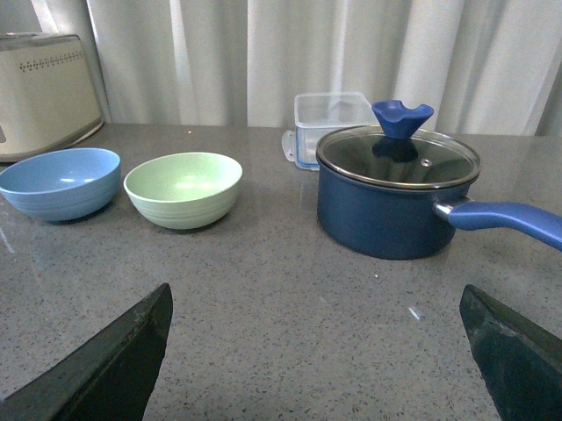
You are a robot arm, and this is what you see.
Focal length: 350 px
State the distance between the gripper fingertips and the green bowl at pixel (x=180, y=190). Measure in inches. About 15.7 inches.
Determine whether the blue bowl at pixel (x=68, y=196) is within 11 inches of the end-effector fingertips. nope
